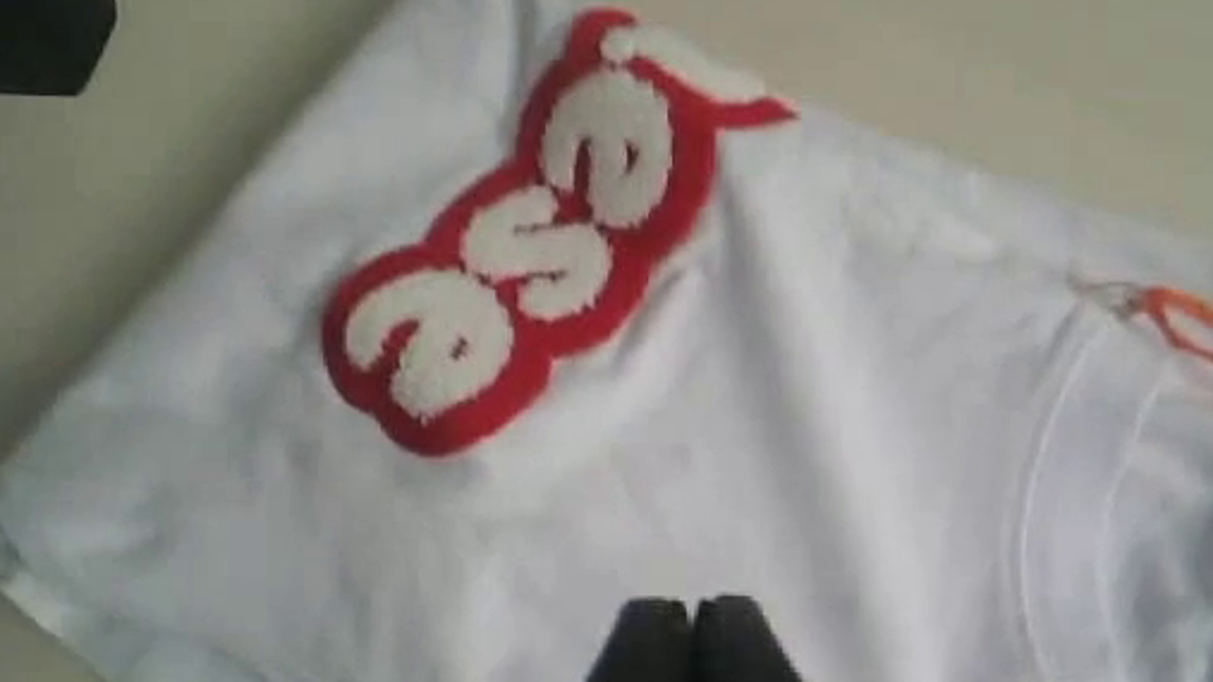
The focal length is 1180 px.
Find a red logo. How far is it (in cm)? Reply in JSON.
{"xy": [443, 333], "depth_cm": 31.7}
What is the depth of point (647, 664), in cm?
10.0
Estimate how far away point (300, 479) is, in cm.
30.9
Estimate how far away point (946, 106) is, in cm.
34.8
